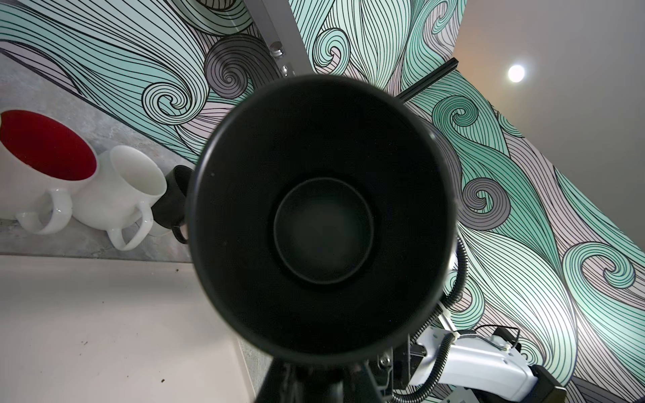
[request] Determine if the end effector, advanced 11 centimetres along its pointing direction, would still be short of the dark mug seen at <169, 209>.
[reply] Yes
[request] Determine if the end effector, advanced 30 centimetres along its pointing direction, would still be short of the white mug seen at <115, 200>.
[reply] No
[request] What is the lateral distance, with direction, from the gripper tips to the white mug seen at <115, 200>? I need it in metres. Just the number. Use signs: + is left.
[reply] 0.264
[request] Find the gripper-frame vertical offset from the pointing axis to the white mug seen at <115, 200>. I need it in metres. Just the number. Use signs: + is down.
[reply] 0.038
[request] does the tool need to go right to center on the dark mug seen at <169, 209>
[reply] No
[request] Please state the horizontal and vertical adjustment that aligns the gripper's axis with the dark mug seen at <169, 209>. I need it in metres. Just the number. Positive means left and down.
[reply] [0.241, 0.081]
